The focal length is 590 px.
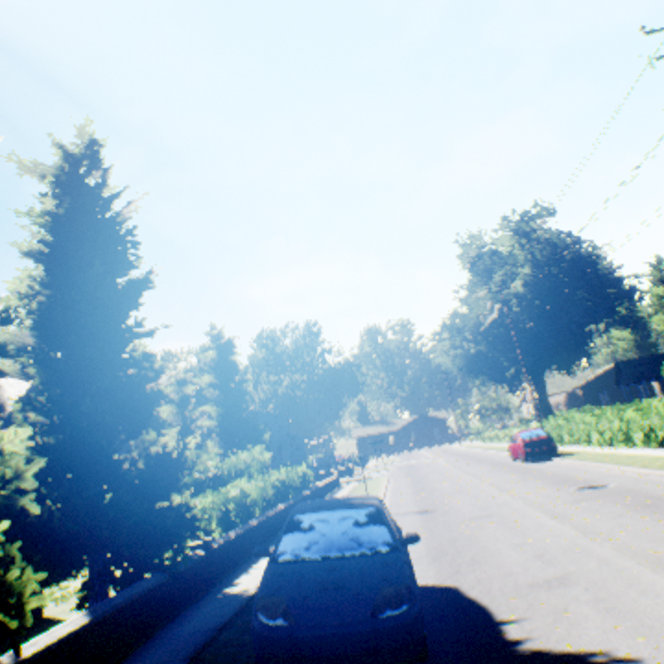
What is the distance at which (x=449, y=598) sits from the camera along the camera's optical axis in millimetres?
9912

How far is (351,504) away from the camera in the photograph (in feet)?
29.9

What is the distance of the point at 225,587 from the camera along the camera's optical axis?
13.3m

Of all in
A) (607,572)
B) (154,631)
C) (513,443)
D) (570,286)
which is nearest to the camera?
(607,572)

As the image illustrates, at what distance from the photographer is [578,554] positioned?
11.2 metres

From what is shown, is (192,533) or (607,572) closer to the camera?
(607,572)

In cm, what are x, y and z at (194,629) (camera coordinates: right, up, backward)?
(-224, -462, -1023)

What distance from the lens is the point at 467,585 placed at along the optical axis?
1048 centimetres

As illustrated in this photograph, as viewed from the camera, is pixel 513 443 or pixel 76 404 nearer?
pixel 76 404

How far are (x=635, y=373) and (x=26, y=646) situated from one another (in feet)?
196

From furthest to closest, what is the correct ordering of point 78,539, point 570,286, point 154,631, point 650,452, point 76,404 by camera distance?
point 570,286
point 650,452
point 76,404
point 78,539
point 154,631

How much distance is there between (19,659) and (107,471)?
5.33 m

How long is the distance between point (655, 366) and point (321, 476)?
108 ft

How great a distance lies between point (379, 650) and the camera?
6.75m

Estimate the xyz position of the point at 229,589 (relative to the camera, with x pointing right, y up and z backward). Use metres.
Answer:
(-2.16, -5.12, -13.07)

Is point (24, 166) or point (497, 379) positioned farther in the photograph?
point (497, 379)

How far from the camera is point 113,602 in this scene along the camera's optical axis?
9.57 meters

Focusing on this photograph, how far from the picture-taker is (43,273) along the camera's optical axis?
11624 mm

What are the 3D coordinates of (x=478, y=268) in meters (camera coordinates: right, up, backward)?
(16.17, 7.54, -66.76)

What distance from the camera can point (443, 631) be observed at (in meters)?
8.39

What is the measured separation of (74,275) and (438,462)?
44762 mm

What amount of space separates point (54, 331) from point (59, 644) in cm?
602

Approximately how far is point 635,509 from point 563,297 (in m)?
50.0
